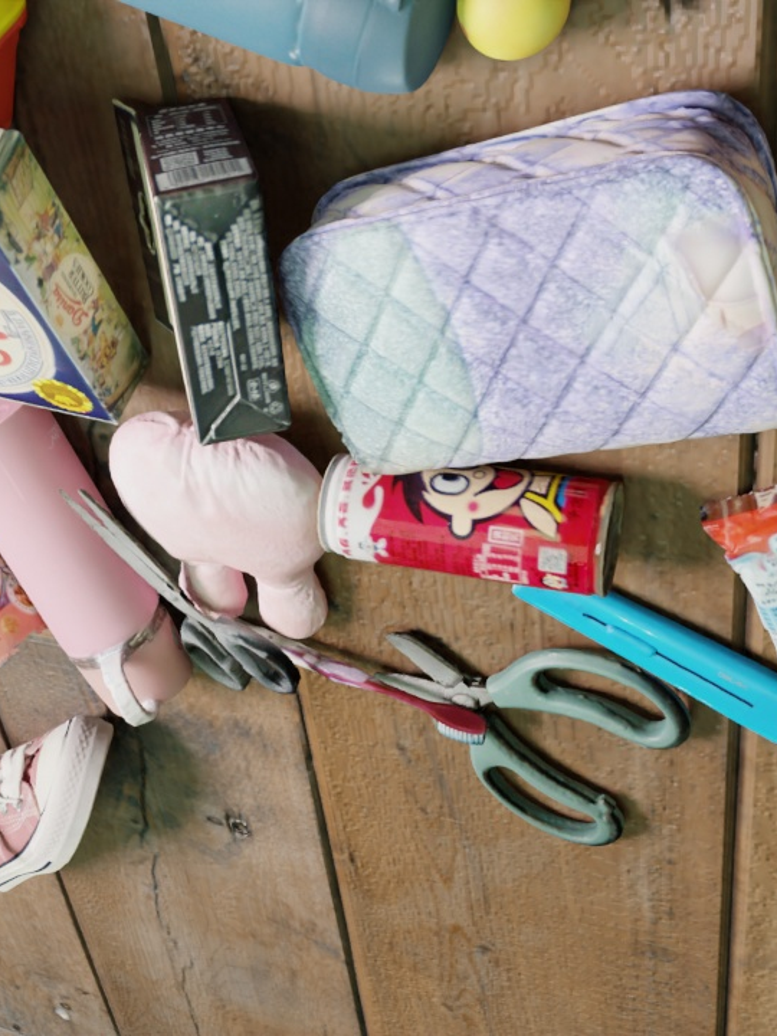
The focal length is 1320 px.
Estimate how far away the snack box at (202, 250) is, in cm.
57.0
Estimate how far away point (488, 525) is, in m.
0.587
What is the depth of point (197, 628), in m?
0.717
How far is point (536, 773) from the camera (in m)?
0.704
